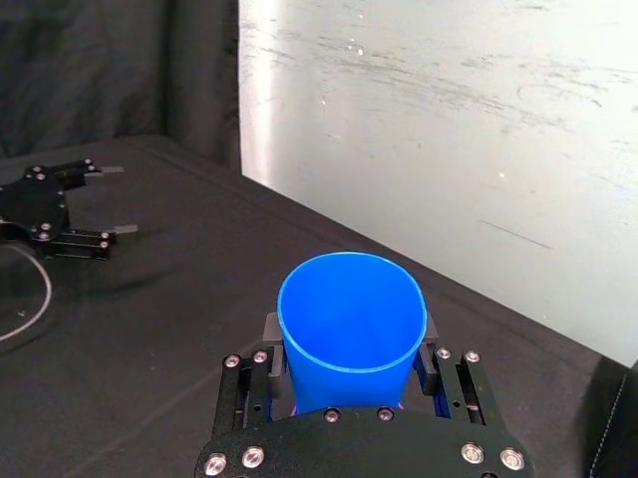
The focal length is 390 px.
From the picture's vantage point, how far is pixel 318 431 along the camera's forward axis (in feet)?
0.386

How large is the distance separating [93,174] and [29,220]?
0.077m

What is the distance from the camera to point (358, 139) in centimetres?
80.2

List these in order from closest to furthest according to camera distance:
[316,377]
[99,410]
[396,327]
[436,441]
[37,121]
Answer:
[436,441]
[316,377]
[396,327]
[99,410]
[37,121]

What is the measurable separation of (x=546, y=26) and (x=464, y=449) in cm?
59.3

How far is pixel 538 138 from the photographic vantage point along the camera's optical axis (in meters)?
0.570

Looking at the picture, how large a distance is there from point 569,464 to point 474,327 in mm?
138

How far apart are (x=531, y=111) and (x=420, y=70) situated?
195mm

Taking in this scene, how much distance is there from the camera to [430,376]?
158 millimetres

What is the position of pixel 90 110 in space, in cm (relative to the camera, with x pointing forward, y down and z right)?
(71.2, -24.8, -42.6)

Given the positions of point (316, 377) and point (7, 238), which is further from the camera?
point (7, 238)

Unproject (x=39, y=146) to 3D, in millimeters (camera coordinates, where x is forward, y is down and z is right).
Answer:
(689, -175, -502)

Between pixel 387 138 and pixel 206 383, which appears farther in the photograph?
pixel 387 138

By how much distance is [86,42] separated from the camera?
66.2 centimetres

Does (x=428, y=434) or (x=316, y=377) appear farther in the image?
(x=316, y=377)

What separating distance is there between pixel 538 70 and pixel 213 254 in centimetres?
50.4

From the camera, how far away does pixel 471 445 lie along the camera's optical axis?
0.370 ft

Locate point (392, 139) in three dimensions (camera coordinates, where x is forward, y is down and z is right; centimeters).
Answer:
(74.6, -20.1, 13.2)

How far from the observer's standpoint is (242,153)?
3.598 ft

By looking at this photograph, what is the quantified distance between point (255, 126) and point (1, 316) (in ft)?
2.498

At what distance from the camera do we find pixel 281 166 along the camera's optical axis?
39.48 inches

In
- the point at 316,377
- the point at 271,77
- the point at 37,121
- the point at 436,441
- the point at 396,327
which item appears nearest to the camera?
the point at 436,441

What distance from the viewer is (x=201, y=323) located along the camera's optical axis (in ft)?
1.224
